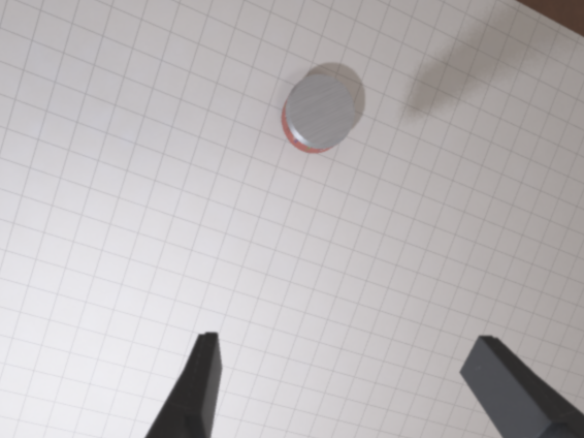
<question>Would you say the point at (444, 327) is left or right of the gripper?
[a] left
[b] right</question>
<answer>[b]</answer>
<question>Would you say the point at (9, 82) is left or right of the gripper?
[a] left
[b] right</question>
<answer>[a]</answer>
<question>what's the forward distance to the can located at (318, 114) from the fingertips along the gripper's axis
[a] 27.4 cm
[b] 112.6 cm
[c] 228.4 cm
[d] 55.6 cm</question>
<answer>[a]</answer>
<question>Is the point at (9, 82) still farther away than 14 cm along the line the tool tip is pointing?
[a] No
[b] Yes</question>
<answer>[b]</answer>
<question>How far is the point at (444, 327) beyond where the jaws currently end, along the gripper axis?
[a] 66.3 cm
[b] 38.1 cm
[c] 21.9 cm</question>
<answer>[c]</answer>
